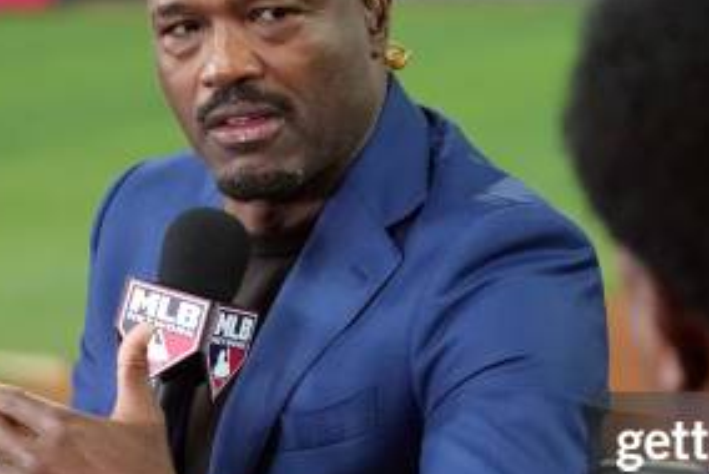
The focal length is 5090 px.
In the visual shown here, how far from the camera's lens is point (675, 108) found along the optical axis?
322cm

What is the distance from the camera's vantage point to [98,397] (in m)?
6.94

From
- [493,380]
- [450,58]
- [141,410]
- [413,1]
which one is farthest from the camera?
[413,1]

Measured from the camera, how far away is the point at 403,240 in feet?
21.0

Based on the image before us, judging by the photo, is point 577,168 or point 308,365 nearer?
point 577,168

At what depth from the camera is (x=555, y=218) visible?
21.1 feet

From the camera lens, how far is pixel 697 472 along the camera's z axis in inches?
152

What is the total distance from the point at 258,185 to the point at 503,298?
0.53 m

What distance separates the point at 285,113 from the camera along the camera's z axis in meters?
6.60

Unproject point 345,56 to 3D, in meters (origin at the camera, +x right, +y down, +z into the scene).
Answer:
(-0.01, -0.24, 6.68)

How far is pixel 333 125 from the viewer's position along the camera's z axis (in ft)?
21.9

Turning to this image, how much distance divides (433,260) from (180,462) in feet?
1.34

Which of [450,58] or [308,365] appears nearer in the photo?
[308,365]

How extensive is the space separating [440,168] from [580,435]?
714mm

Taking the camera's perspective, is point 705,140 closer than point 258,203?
Yes

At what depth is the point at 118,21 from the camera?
1966 inches

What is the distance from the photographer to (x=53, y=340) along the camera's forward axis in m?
23.5

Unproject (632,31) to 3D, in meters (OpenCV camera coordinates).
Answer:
(0.18, -0.13, 3.32)

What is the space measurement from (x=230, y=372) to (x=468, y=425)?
0.51 meters

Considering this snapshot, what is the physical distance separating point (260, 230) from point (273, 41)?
29 cm

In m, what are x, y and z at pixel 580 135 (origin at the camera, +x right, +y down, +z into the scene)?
(0.15, -0.07, 3.40)

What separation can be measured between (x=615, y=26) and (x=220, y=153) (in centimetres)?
329

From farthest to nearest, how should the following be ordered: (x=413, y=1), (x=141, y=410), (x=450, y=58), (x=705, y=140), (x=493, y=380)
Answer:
(x=413, y=1)
(x=450, y=58)
(x=493, y=380)
(x=141, y=410)
(x=705, y=140)
